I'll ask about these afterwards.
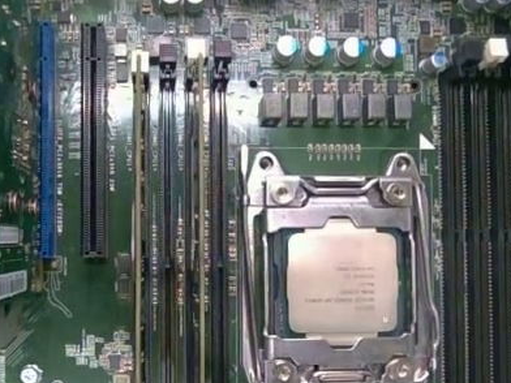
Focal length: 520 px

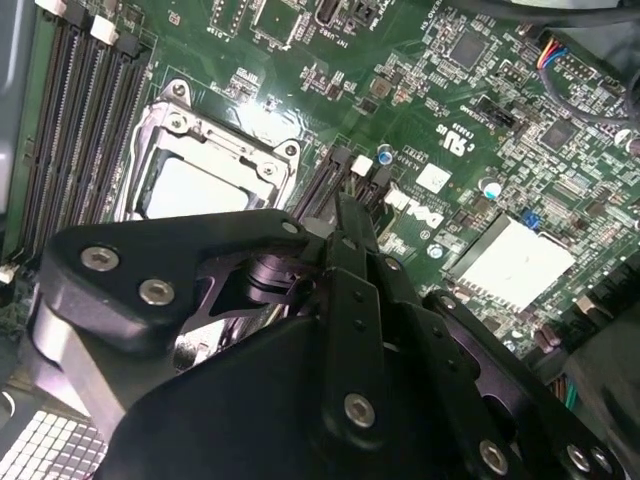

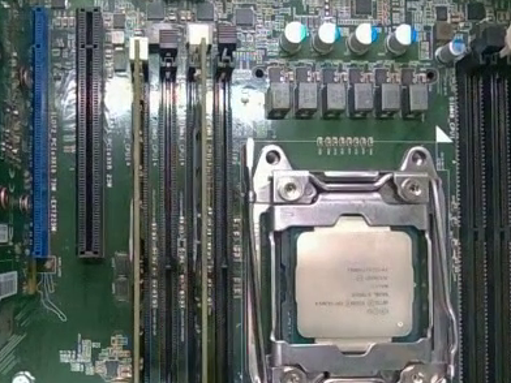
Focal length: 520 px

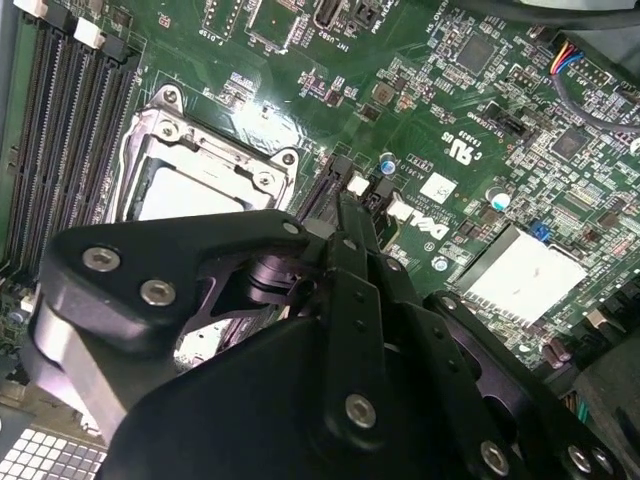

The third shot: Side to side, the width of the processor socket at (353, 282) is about 4.4 centimetres.
